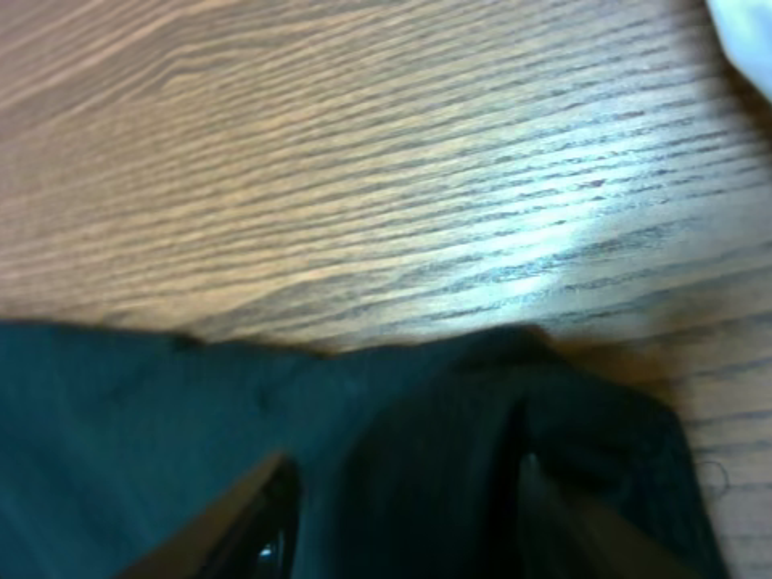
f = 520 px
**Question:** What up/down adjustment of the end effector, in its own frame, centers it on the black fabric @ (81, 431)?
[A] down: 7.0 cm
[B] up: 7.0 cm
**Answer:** A

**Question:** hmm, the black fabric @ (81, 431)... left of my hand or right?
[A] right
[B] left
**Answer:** B

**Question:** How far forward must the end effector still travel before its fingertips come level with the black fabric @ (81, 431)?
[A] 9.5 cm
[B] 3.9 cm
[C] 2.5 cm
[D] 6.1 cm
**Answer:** A

